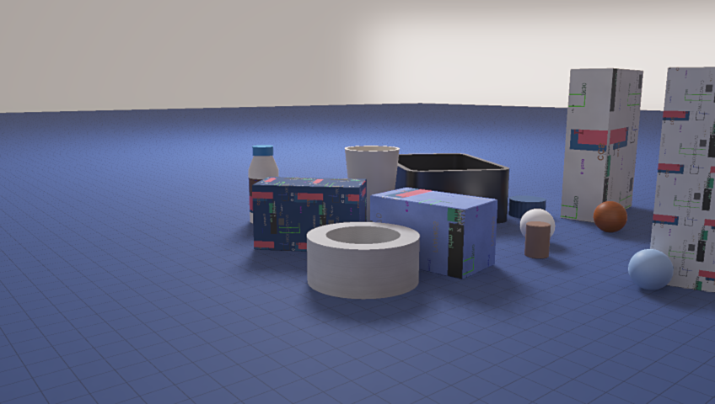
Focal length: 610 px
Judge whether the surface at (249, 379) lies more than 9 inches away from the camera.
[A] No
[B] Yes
[B]
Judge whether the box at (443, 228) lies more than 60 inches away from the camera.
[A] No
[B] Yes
[A]
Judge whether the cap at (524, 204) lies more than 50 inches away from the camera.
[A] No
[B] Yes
[A]
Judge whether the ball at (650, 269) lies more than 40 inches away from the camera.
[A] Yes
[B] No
[B]
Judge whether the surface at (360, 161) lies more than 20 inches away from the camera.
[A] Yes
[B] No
[A]
